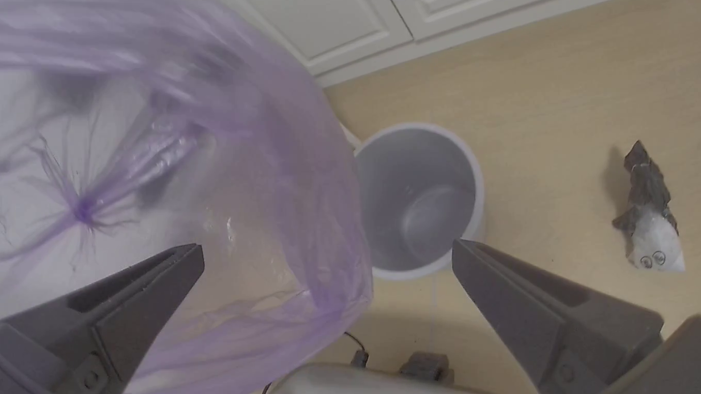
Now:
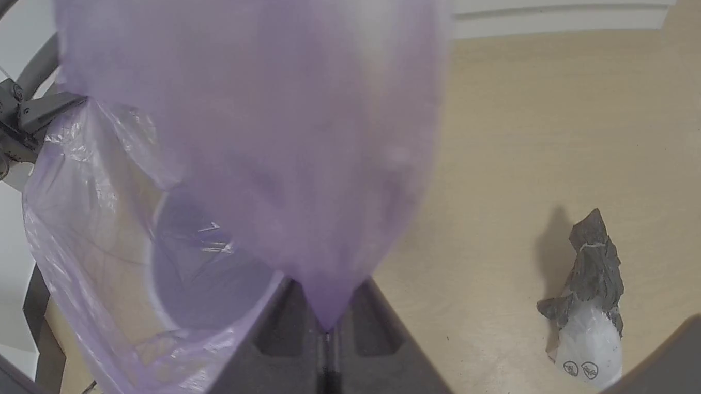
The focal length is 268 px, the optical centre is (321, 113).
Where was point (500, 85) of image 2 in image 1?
[550, 62]
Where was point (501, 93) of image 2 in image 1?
[553, 68]
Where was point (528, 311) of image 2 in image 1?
[606, 229]
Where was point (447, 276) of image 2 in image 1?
[542, 214]
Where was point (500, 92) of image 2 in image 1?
[552, 68]
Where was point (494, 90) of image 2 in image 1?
[547, 66]
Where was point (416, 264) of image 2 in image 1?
[517, 211]
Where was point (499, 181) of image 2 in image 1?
[565, 137]
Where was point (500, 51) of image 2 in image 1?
[544, 33]
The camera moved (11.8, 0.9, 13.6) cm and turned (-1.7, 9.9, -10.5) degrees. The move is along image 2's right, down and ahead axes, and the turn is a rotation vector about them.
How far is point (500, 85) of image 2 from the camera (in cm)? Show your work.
Match in image 1: (550, 62)
Lens distortion: too large to triangulate
Depth ~ 46.4 cm
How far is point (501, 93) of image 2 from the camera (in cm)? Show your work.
Match in image 1: (553, 68)
Lens distortion: too large to triangulate
Depth ~ 45.4 cm
